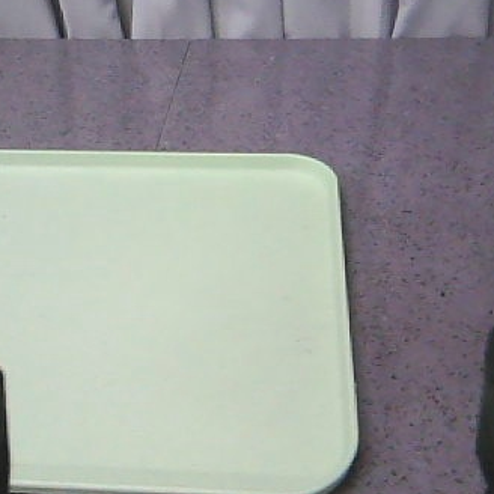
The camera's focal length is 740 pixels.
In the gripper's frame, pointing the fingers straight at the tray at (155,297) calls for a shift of 4 cm to the left and 12 cm down.
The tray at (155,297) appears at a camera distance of 41 cm.
